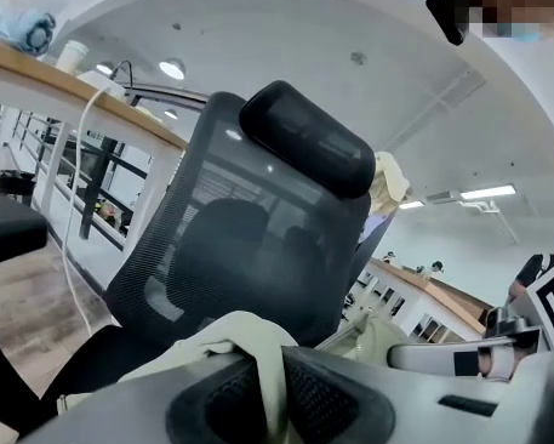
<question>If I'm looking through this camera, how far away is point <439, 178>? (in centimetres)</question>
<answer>Depth: 347.6 centimeters.</answer>
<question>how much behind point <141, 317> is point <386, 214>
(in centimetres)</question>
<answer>My estimate is 29.9 centimeters.</answer>
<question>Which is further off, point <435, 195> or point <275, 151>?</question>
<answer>Point <435, 195>.</answer>
